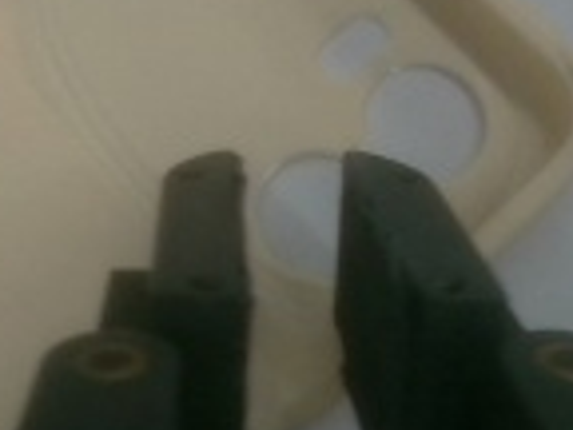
pixel 1,280 further than 5 centimetres from cam
Yep
Does pixel 101,424 appear closer to the camera than pixel 340,157 in this picture?
Yep
What's the depth of pixel 276,197 in this frame, in cm? A rough figure will do. Don't use digits.
Thirteen centimetres
Tell me if pixel 352,69 is beyond 28 centimetres from the camera.
Nope
What's the distance to pixel 89,292 from the camera position, in cm? A rough figure will do. Don't use digits.
Twelve centimetres
What's the camera depth reading for pixel 276,408, in cm? A rough figure will do. Don't use digits.
Twelve centimetres
